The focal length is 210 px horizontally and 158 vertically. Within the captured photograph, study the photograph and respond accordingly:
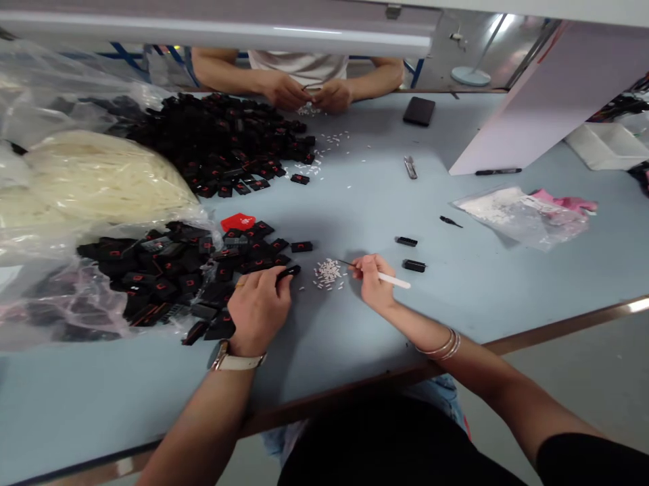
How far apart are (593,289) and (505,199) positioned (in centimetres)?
30.9

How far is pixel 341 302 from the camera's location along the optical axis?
14.15 inches

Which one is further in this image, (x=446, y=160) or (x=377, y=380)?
(x=446, y=160)

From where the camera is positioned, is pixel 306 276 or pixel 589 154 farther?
pixel 589 154

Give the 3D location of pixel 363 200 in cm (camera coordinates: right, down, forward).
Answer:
(8.8, -12.4, 46.0)

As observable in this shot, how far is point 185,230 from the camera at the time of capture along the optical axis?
0.409 metres

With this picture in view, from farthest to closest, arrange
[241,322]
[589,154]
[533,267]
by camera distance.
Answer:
[589,154] → [533,267] → [241,322]

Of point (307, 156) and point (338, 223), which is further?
point (307, 156)

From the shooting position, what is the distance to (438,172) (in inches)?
19.06

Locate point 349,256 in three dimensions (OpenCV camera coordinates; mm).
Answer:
(48, 32, 400)

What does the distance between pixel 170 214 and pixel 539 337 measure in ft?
2.210

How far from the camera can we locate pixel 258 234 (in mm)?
428

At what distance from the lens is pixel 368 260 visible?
304mm

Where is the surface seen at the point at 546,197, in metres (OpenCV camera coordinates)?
(0.539, -0.148, 0.418)

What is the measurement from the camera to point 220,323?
13.98 inches

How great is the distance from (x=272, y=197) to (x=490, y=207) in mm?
489

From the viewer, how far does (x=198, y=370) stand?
1.054 feet

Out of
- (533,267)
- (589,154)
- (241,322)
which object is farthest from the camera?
(589,154)

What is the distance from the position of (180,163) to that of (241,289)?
0.370 m

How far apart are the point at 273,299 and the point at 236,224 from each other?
0.741 feet

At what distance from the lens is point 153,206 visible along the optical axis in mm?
426

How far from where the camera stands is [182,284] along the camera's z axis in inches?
14.88

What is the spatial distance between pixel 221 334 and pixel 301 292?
0.422ft
